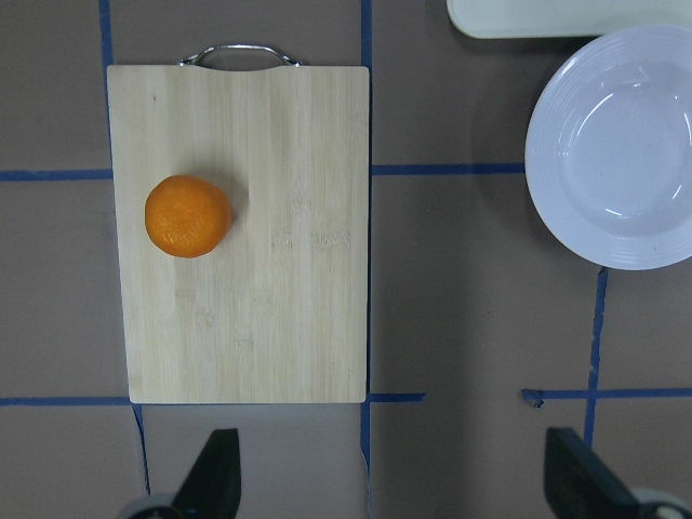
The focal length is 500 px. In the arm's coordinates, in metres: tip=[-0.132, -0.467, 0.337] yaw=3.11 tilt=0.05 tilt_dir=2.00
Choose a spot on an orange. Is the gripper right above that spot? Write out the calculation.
Orange: pixel (188, 215)
Going straight down, the gripper lands at: (356, 265)
Gap right in the image ≈ -0.141 m
Gap up in the image ≈ 0.056 m
Image right, in the arm's axes = (cos(yaw), sin(yaw)) = (cos(3.11), sin(3.11)) = (-1.000, 0.032)
Image up, in the arm's axes = (-sin(yaw), cos(yaw)) = (-0.032, -1.000)
Move = gap right * image right + gap up * image up = -0.141 * (-1.000, 0.032) + 0.056 * (-0.032, -1.000) = (0.139, -0.061) m
Target = tip + move = (-0.132, -0.467) + (0.139, -0.061) = (0.007, -0.528) m
Distance to move = sqrt(0.139^2 + (-0.061)^2) = 0.152 m
Lined up (within 0.02 m)? 0.152 >= 0.02, so no
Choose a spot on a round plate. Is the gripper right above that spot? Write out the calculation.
Round plate: pixel (609, 140)
Going straight down, the gripper lands at: (356, 265)
Gap right in the image ≈ 0.245 m
Gap up in the image ≈ 0.117 m
Image right, in the arm's axes = (cos(yaw), sin(yaw)) = (cos(3.11), sin(3.11)) = (-1.000, 0.032)
Image up, in the arm's axes = (-sin(yaw), cos(yaw)) = (-0.032, -1.000)
Move = gap right * image right + gap up * image up = 0.245 * (-1.000, 0.032) + 0.117 * (-0.032, -1.000) = (-0.249, -0.109) m
Target = tip + move = (-0.132, -0.467) + (-0.249, -0.109) = (-0.381, -0.576) m
Distance to move = sqrt((-0.249)^2 + (-0.109)^2) = 0.272 m
Lined up (within 0.02 m)? 0.272 >= 0.02, so no
